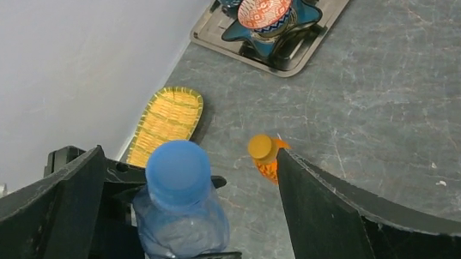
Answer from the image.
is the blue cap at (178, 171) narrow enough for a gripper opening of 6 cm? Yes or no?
yes
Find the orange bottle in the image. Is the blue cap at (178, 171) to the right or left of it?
left
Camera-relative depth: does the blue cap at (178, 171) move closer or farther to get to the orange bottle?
farther
